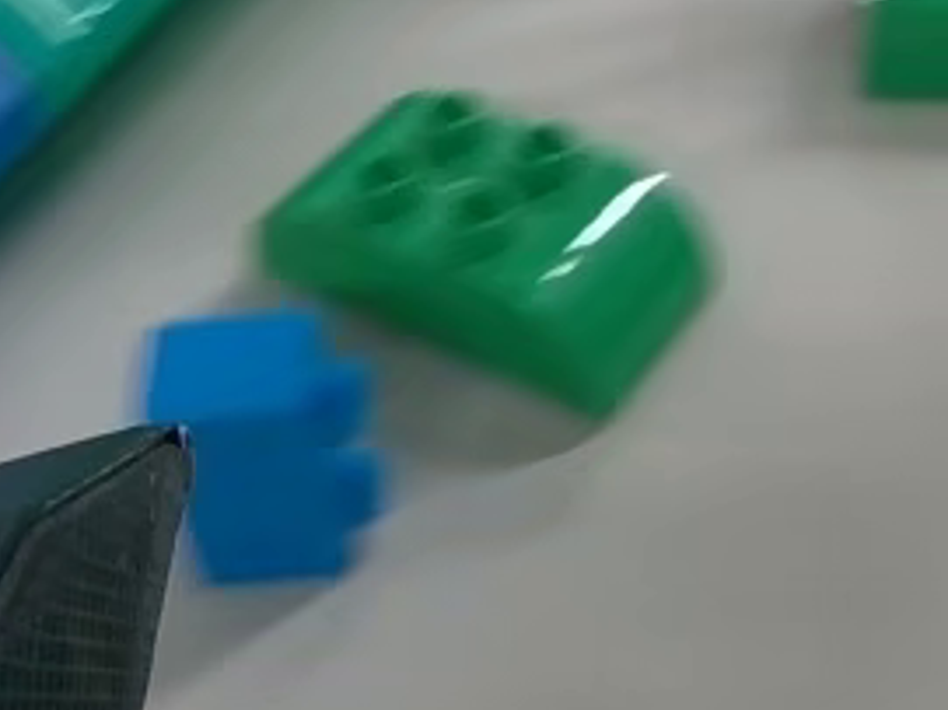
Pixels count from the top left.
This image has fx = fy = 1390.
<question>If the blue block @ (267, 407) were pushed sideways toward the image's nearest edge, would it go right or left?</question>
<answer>left</answer>
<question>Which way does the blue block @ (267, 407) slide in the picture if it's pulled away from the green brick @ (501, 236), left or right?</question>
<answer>left</answer>
